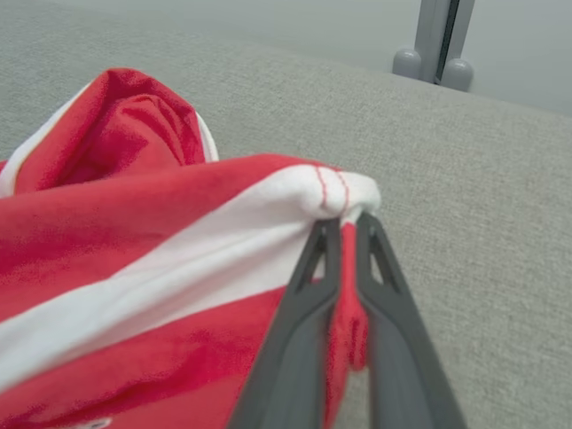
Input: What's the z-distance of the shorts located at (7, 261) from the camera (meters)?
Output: 0.152 meters
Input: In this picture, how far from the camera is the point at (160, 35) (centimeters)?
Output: 37.5 centimeters
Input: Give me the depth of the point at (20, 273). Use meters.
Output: 0.152 meters
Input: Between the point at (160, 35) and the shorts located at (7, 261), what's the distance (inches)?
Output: 10.9 inches
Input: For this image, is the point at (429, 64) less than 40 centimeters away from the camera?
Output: no
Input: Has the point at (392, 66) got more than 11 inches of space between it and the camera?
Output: yes
